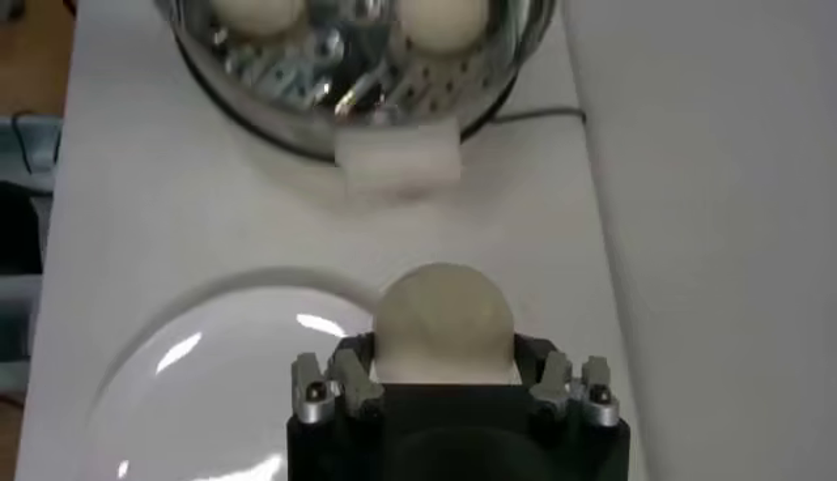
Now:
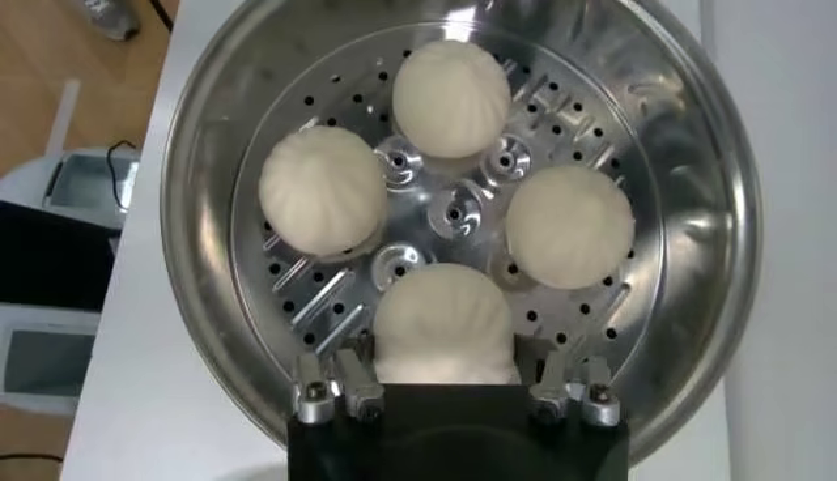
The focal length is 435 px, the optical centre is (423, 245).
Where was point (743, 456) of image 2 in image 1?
[613, 221]
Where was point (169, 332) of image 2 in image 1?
[126, 182]
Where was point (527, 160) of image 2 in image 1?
out of view
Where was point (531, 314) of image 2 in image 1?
[428, 74]
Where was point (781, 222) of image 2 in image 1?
[613, 43]
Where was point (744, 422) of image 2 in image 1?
[611, 196]
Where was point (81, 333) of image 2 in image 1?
[11, 299]
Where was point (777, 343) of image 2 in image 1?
[622, 129]
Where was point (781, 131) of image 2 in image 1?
out of view
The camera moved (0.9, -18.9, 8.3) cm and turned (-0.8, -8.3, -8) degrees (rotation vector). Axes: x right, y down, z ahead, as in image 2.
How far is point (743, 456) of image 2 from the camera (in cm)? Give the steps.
Match in image 1: (613, 221)
Lens distortion: small
Without the rotation = (613, 221) rotated by (0.8, 8.3, 8) degrees = (696, 246)
Disparity in y = 246 - 456 = -210 px
Pixels from centre = 246 - 245 = 1 px
Depth = (focal length · move down - pixels from centre · move ahead) / disparity = (435 · (-18.9) - 1 · 8.3) / (-210) = (-8221.5 - 8.3) / (-210) = -8229.8 / (-210) = 39.2 cm
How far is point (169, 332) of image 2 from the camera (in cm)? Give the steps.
Match in image 1: (126, 182)
Lens distortion: small
Without the rotation = (126, 182) rotated by (0.8, 8.3, 8) degrees = (221, 148)
Disparity in y = 148 - 332 = -184 px
Pixels from centre = 148 - 245 = -97 px
Depth = (focal length · move down - pixels from centre · move ahead) / disparity = (435 · (-18.9) - (-97) · 8.3) / (-184) = (-8221.5 - (-805.1)) / (-184) = -7416.4 / (-184) = 40.3 cm
